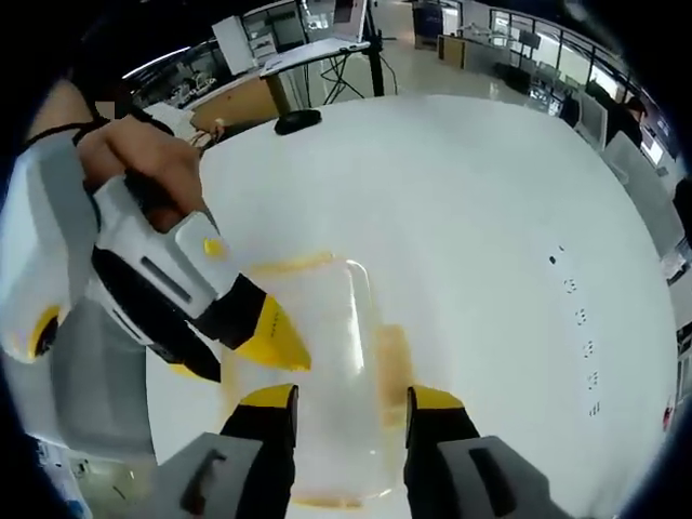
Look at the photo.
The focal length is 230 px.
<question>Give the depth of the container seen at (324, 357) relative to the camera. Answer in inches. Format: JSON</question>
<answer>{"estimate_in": 8.1}</answer>
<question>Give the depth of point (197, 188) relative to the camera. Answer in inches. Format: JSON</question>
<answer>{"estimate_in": 3.3}</answer>
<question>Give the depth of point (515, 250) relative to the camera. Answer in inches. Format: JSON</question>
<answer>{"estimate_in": 8.6}</answer>
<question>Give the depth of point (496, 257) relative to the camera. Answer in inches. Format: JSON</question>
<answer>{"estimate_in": 8.6}</answer>
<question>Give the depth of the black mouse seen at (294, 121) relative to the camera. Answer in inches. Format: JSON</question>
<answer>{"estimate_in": 14.9}</answer>
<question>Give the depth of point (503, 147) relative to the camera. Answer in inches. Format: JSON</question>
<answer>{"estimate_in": 11.9}</answer>
